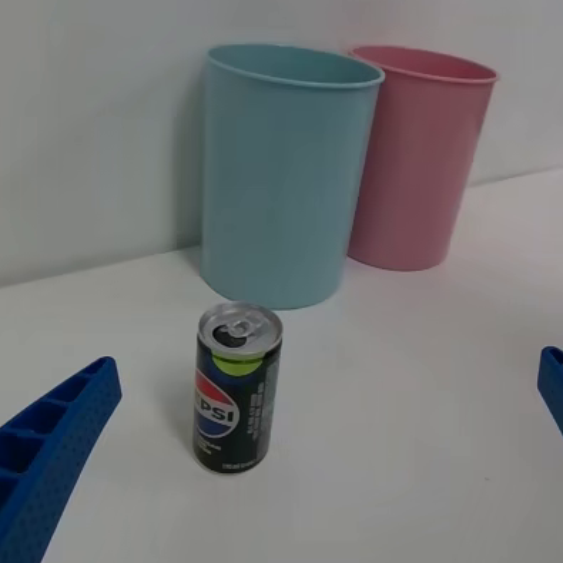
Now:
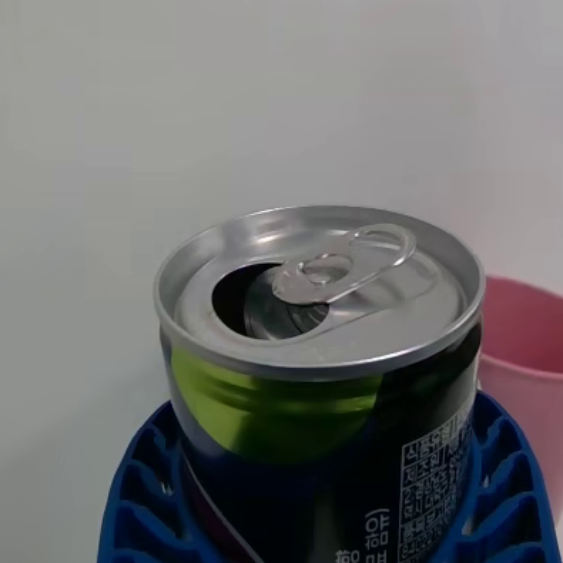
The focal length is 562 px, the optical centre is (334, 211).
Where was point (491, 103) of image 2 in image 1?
out of view
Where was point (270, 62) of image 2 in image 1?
out of view
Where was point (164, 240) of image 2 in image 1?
out of view
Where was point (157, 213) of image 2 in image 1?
out of view
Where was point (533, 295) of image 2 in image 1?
[451, 59]
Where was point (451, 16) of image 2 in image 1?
out of view
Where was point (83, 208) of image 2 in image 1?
out of view
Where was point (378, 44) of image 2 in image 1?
out of view
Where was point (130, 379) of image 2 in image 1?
[153, 77]
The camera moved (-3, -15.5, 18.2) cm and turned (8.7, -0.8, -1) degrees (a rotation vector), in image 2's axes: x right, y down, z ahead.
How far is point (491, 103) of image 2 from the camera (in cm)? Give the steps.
Match in image 1: out of view, so can't triangulate
Depth by eye ≈ 47.8 cm
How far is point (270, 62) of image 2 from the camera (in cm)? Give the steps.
Match in image 1: out of view, so can't triangulate
Depth by eye ≈ 34.7 cm
